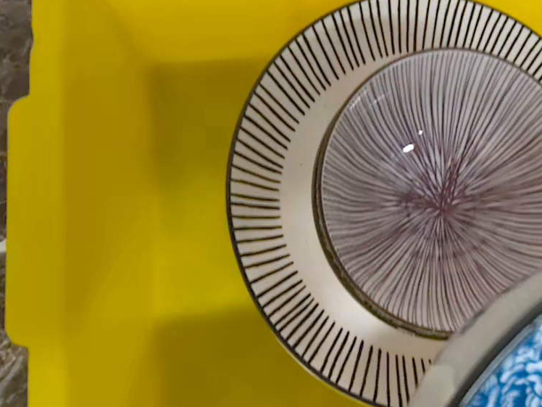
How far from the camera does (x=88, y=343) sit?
21.2 cm

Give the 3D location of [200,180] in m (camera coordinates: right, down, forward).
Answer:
(-0.037, -0.012, 0.303)

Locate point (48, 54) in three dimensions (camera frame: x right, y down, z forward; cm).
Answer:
(-8.5, -5.5, 22.3)

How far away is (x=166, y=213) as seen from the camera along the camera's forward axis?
0.301 metres

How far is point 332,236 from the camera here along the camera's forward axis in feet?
0.648

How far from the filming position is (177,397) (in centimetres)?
27.7

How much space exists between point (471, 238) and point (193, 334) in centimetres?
15.7

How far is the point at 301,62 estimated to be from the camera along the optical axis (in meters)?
0.257

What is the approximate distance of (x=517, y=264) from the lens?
20.0cm

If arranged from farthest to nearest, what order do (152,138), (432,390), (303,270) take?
(152,138)
(303,270)
(432,390)

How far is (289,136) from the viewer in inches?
10.36

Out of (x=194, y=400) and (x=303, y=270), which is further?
(x=194, y=400)

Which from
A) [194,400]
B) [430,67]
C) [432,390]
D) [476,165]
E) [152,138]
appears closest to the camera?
[432,390]

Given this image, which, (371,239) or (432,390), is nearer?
(432,390)

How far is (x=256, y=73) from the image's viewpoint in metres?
0.314

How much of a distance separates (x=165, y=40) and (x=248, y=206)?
0.381 ft

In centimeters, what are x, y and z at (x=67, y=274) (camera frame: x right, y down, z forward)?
(-7.2, 2.5, 20.5)

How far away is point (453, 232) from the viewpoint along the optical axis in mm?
227

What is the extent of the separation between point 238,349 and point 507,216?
0.158 m

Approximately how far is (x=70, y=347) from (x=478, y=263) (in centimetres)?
17.0

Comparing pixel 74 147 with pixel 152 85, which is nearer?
pixel 74 147

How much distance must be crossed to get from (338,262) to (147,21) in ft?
0.558

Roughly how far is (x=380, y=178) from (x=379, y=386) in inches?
3.57
